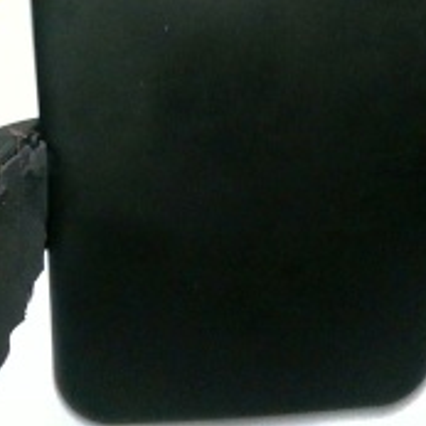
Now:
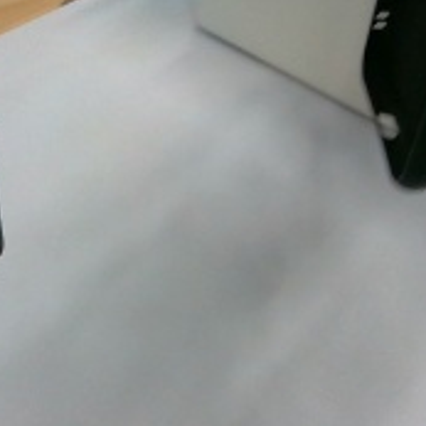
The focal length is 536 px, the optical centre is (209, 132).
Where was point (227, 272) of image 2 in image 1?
hidden
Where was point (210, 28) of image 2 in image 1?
hidden
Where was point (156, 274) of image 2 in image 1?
hidden
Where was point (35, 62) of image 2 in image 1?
out of view
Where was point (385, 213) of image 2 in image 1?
hidden
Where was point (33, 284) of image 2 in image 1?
out of view
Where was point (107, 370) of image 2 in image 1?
out of view
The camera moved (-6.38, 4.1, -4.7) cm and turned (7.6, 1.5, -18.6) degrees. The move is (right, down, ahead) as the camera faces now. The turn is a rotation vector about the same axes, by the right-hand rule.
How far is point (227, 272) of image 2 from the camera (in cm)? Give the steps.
Same point in image 1: hidden, so can't triangulate
Depth: about 25.4 cm
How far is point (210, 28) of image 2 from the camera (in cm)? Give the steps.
Same point in image 1: hidden, so can't triangulate
Depth: about 38.1 cm
